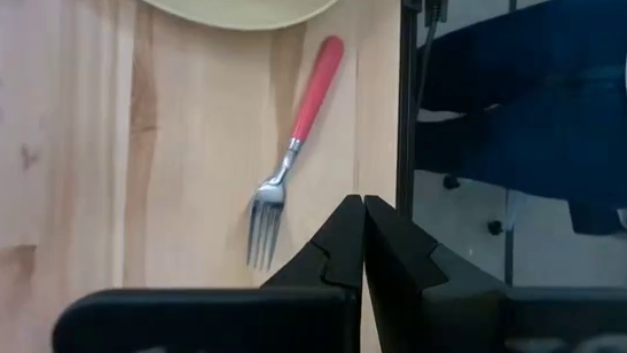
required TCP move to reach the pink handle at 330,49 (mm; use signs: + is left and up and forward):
15, 28, 223
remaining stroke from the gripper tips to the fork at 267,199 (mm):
160
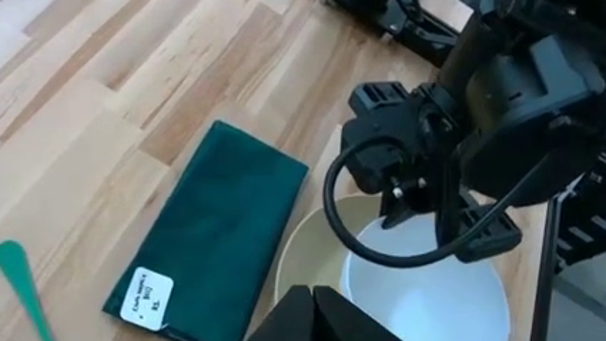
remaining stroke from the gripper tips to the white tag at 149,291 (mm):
258
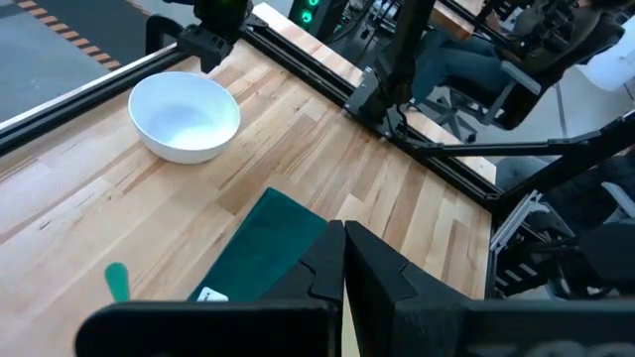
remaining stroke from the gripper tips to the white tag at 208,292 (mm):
232
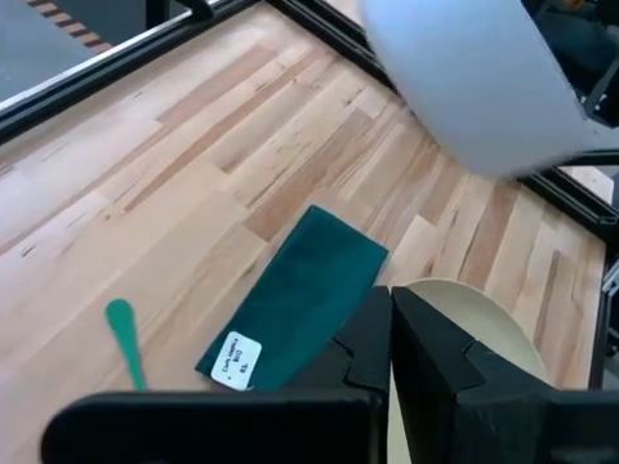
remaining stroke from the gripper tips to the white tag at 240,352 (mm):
241
